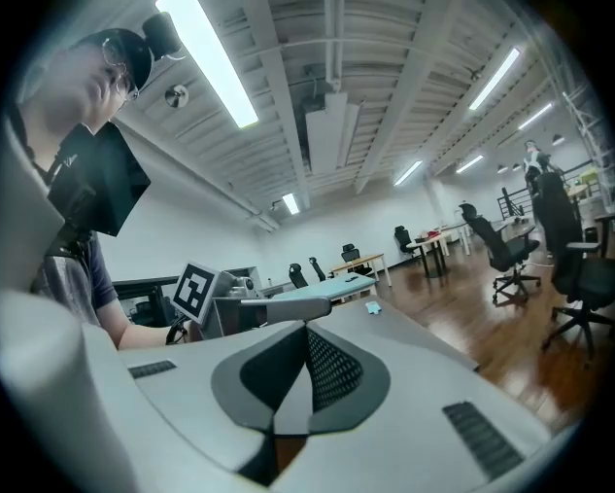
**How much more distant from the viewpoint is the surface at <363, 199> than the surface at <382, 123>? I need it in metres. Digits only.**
2.57

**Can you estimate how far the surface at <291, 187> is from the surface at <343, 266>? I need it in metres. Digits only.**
2.29

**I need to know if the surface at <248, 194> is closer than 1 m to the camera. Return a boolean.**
False

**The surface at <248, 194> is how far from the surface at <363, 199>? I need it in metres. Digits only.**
3.48

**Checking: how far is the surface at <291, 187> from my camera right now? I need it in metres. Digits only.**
3.50

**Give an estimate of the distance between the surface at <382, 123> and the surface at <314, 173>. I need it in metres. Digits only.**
1.53

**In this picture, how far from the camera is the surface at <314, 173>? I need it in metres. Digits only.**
2.63

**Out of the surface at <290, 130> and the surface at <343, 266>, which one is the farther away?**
surface at <343, 266>

